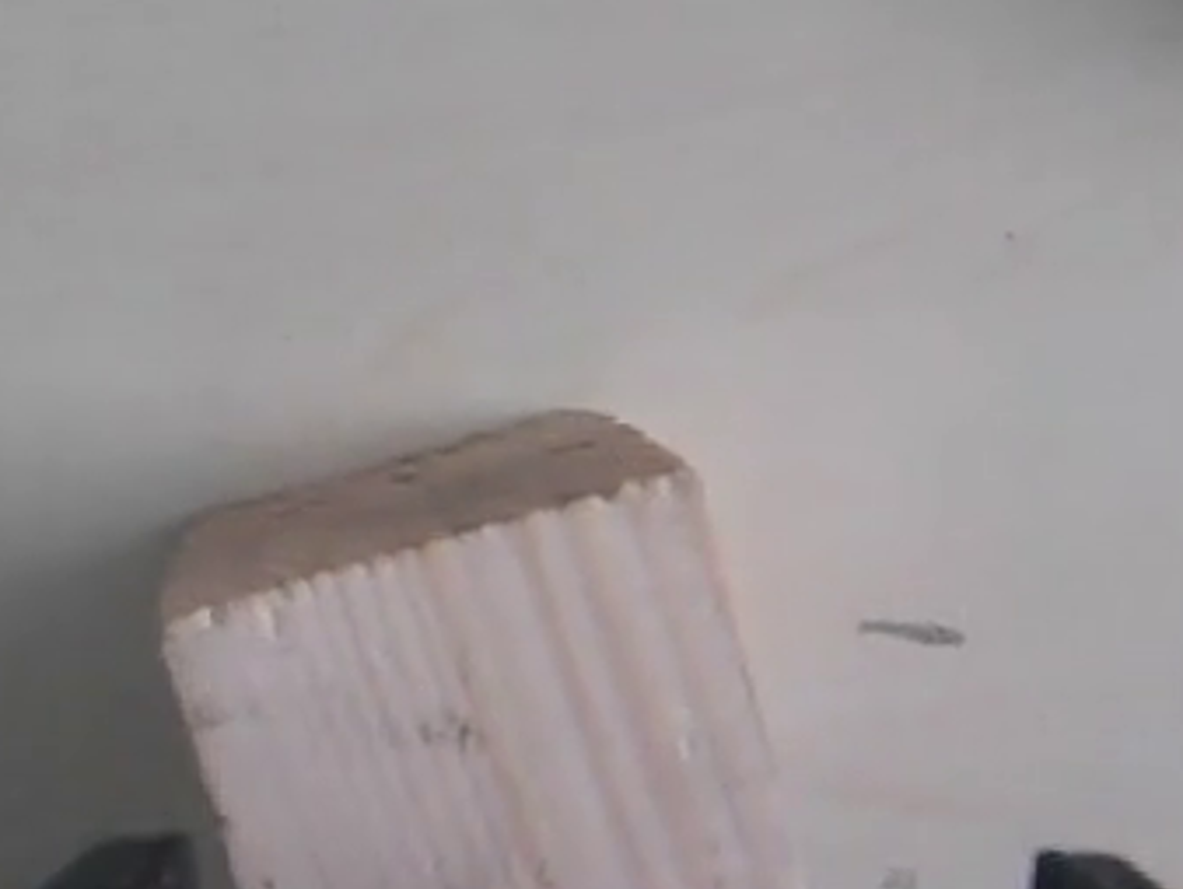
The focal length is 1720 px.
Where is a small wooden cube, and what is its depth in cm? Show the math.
Location: (460, 677)
Endpoints: (225, 835), (747, 673)
Size in pixels = √((747 − 225)² + (835 − 673)²) = 547 px
Real size ≈ 4.7 cm
Depth = focal length × real size ÷ size in pixels = 1720 × 4.7 ÷ 547 = 14.8 cm
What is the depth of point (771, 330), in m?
0.202
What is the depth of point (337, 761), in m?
0.148
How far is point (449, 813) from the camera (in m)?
0.150
